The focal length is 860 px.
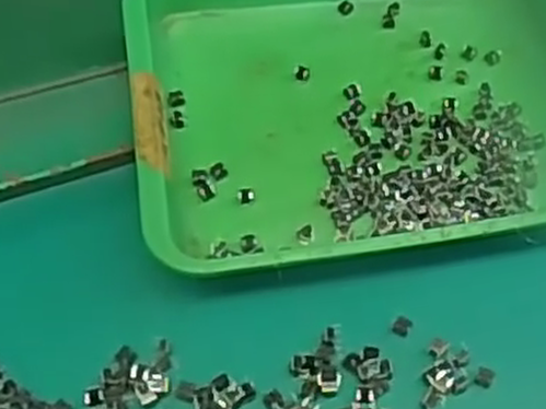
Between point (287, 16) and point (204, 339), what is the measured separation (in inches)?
6.95

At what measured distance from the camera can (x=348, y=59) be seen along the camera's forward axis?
40.9 cm

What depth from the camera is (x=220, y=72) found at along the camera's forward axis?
1.332ft

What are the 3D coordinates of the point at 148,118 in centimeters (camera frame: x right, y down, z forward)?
(-5.1, -3.6, 36.2)

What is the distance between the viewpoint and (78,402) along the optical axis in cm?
31.3

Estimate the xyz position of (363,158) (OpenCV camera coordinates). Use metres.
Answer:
(0.040, -0.020, 0.372)

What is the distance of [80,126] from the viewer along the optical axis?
15.49 inches

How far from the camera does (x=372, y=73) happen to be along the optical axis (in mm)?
404

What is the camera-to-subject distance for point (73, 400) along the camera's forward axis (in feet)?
1.03

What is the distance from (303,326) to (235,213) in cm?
6.1

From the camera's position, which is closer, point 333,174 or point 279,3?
point 333,174

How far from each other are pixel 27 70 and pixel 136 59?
0.244 feet

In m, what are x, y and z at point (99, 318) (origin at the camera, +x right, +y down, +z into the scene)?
(-0.065, 0.043, 0.335)

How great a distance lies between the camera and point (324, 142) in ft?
1.25

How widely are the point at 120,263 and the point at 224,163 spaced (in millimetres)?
62

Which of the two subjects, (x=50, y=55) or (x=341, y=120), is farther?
(x=50, y=55)

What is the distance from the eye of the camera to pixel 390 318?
331 mm

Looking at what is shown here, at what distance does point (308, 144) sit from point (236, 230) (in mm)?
55

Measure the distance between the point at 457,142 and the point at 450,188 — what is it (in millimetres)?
25

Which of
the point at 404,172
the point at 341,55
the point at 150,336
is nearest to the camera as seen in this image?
the point at 150,336

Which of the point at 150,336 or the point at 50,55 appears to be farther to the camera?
the point at 50,55

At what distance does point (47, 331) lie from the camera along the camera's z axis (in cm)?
33.2

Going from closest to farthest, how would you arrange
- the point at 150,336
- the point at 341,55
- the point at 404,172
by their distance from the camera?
the point at 150,336 < the point at 404,172 < the point at 341,55
